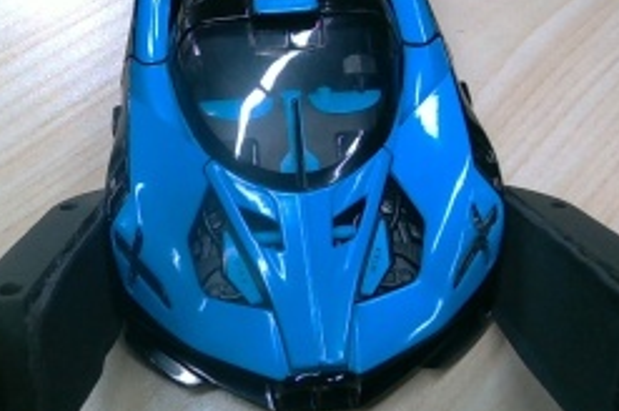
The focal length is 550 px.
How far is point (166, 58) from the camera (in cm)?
9.4
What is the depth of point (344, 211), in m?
0.08
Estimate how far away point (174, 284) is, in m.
0.08
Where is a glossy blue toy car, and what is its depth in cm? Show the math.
Position in the image: (301, 194)
Edge pixels: (116, 149), (489, 149)
Size in the image = 489 - 116 = 373 px
True size ~ 6.0 cm
Depth = focal length * true size / size in the image = 550 * 6.0 / 373 = 8.8 cm
